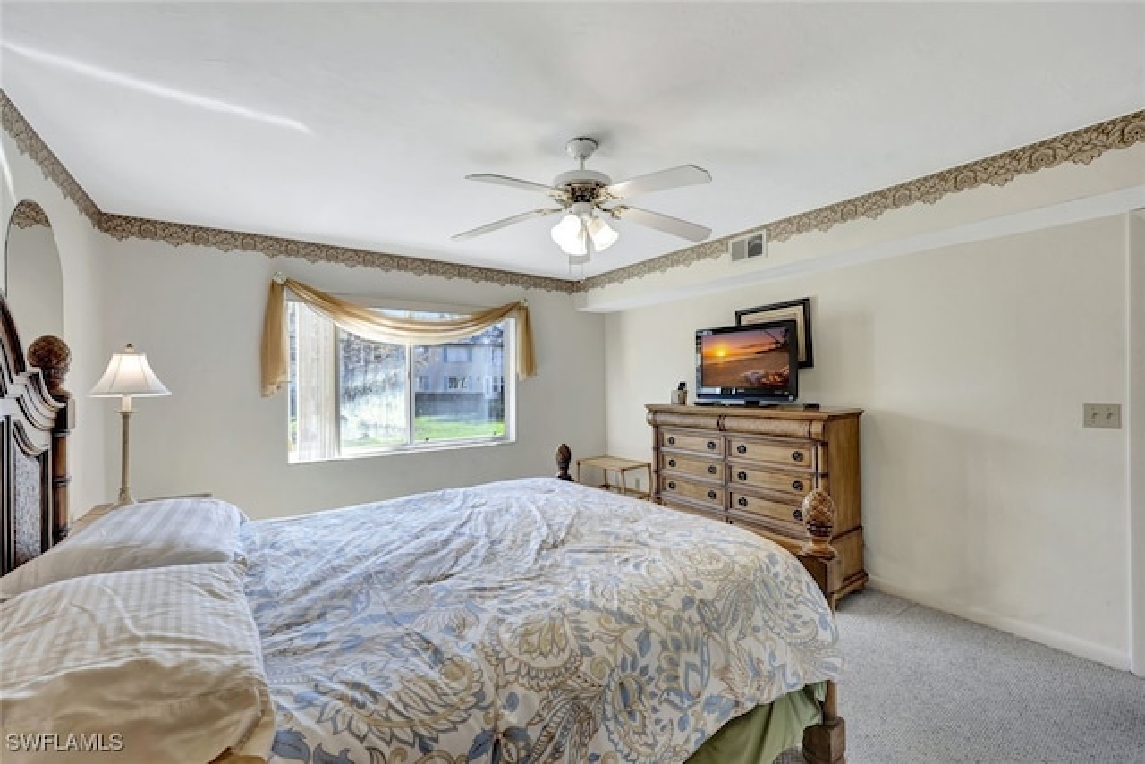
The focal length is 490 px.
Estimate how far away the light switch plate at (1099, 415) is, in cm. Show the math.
Edge pixels: (1082, 415), (1121, 416)
Actual size ~ 18.4 cm
Apparent size = sqrt((1121 - 1082)**2 + (416 - 415)**2) = 39 px
Distance = focal length * actual size / apparent size = 490 * 18.4 / 39 = 231.2 cm
